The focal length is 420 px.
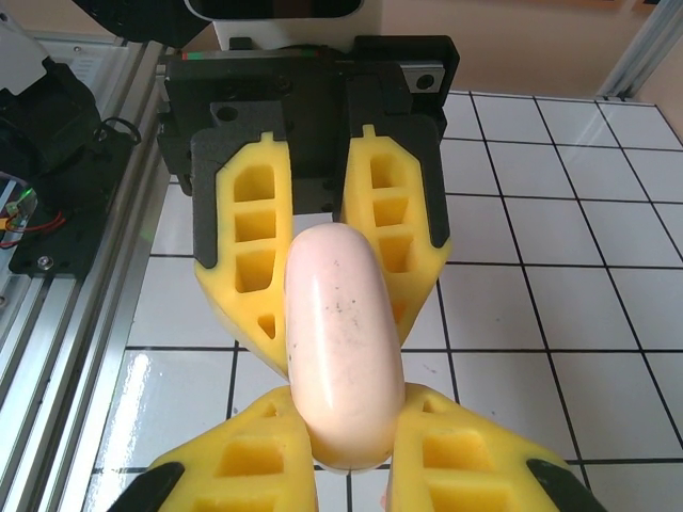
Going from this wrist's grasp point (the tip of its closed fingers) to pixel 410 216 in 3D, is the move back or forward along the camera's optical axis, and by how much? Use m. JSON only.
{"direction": "forward", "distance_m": 0.023}

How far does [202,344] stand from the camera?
38.6cm

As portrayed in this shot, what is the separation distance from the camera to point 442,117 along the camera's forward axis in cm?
15.2

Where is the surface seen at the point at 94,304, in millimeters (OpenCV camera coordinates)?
(-237, 42, 401)

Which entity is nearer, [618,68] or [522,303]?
[522,303]

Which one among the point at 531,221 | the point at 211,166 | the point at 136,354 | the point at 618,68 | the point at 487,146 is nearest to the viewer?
the point at 211,166

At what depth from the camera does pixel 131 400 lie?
35.4 cm

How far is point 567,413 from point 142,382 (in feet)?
1.246

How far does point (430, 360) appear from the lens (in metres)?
0.397

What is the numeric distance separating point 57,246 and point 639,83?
33.93 inches

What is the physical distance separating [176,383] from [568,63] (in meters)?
0.734

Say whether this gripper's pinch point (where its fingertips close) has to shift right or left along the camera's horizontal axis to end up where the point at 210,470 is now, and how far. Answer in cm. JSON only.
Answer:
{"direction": "left", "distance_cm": 2.1}

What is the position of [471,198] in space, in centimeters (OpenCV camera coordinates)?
(15.8, -7.5, 51.3)

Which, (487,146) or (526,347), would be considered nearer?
(526,347)

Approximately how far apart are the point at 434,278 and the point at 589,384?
0.372m

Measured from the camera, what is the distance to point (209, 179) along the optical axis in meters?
0.109

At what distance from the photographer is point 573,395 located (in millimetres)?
390

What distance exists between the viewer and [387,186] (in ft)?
0.405

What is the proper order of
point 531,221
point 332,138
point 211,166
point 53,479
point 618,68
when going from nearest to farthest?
point 211,166, point 332,138, point 53,479, point 531,221, point 618,68

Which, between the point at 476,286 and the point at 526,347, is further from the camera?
the point at 476,286

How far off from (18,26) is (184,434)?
0.342 metres

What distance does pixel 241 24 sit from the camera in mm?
121

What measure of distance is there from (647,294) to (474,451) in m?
0.502

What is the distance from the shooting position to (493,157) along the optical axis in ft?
1.828

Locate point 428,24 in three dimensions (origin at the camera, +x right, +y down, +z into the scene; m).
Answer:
(0.129, -0.348, 0.616)

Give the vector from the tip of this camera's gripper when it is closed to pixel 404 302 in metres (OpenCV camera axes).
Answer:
(0.015, -0.023, 0.019)

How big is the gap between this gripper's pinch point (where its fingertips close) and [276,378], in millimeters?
296
